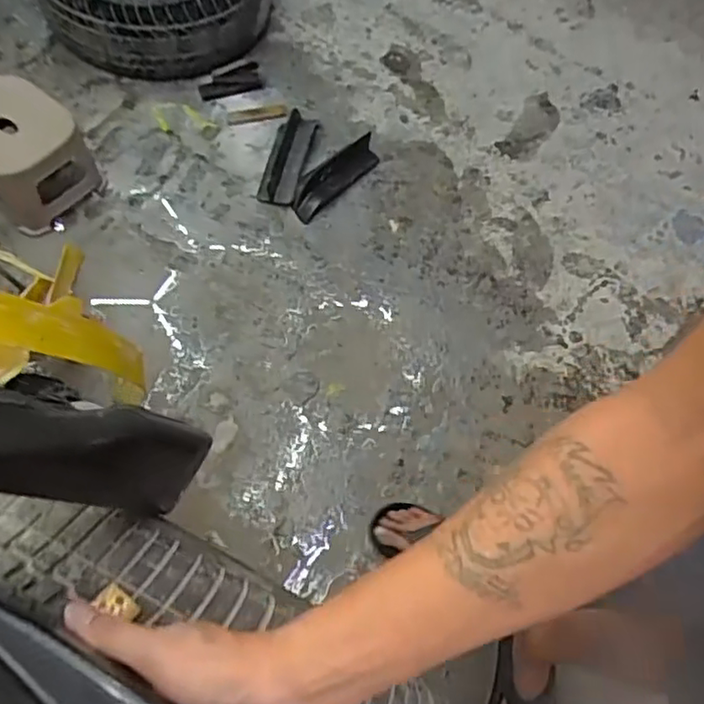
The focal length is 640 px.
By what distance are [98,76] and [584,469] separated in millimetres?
1987

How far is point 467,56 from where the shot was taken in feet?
6.186

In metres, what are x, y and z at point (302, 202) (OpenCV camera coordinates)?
(-0.124, -0.377, 1.617)

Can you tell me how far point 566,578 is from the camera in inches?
12.56

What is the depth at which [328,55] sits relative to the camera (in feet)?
6.377

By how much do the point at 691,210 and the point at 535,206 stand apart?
1.348ft

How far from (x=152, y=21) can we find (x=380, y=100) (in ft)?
2.110

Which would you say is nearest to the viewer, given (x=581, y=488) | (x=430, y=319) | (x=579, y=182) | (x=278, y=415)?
(x=581, y=488)

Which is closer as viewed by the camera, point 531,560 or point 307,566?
point 531,560

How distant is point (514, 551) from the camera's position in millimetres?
319

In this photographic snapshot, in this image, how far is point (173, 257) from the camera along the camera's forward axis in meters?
1.523

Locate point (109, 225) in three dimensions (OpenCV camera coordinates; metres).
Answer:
(-0.592, -0.309, 1.561)

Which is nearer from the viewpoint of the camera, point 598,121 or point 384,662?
point 384,662

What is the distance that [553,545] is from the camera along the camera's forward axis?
12.45 inches

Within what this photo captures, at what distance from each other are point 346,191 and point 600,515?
4.758ft

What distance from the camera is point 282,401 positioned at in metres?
1.364

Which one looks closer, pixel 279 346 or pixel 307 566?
pixel 307 566

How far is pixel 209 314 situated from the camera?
144.9 centimetres

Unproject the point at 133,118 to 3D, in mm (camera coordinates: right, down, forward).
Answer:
(-604, -645, 1763)

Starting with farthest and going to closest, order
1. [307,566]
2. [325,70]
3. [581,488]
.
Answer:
1. [325,70]
2. [307,566]
3. [581,488]

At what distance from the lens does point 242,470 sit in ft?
4.208

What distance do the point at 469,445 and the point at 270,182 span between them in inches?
32.67

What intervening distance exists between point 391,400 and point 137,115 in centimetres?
109.2
